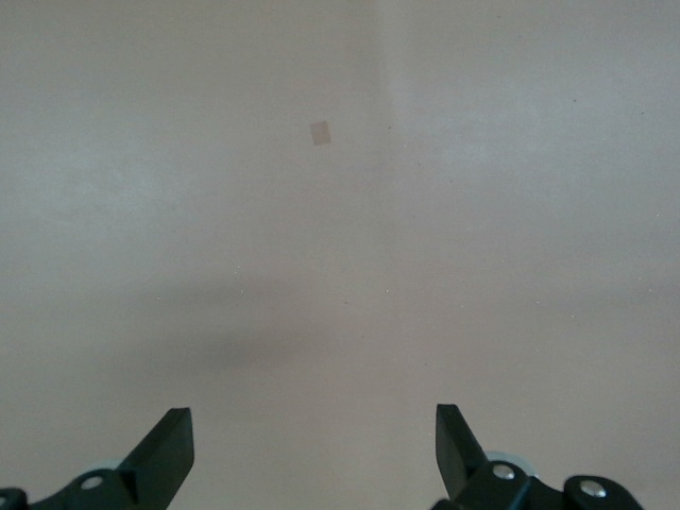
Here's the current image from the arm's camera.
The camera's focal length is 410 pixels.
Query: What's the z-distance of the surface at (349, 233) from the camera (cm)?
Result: About 58.8 centimeters.
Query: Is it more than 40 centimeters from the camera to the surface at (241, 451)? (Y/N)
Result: Y.
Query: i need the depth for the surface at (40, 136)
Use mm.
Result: About 581 millimeters.
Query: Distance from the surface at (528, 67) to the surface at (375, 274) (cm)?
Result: About 34.8 centimeters.
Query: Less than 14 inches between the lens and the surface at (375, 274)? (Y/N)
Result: N.
